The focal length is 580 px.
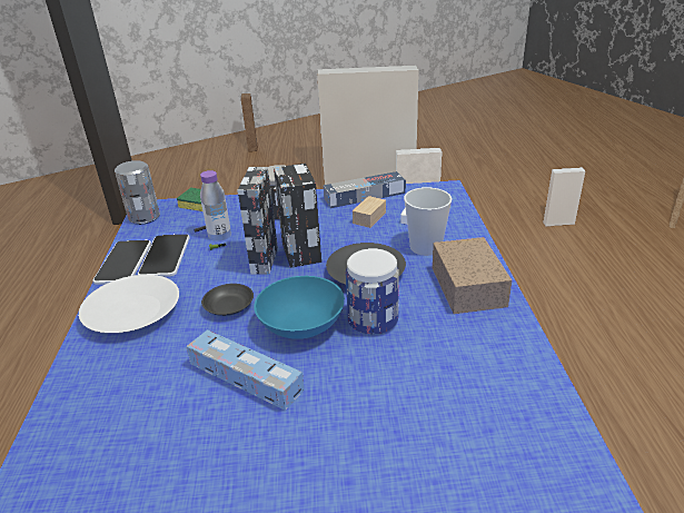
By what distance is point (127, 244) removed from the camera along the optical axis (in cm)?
119.1

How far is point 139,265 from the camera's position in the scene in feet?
3.721

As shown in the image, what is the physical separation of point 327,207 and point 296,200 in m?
0.274

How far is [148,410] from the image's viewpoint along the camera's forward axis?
2.712ft

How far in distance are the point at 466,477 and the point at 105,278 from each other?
740 millimetres

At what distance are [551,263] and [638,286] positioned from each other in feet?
1.082

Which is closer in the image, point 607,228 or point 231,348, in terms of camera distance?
point 231,348

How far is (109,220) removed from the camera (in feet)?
8.804

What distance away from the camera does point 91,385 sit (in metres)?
0.873

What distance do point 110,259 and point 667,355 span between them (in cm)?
164.3

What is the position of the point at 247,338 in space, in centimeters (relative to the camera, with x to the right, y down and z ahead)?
(-15.1, 13.2, 94.2)

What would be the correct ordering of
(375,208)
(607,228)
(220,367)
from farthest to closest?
(607,228)
(375,208)
(220,367)

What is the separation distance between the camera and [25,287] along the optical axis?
2.269 metres

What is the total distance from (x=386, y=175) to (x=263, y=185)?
402mm

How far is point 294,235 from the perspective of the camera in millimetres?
1071

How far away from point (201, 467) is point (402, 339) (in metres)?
0.352

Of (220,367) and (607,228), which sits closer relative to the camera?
(220,367)

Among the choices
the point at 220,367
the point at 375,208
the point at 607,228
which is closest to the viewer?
the point at 220,367

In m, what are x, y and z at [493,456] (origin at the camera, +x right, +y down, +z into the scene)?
(0.193, 0.255, 0.725)

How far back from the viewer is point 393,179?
1.327 metres

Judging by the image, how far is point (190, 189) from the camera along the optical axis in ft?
4.432

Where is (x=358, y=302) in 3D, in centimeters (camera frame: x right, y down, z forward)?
(2.7, 7.1, 90.0)
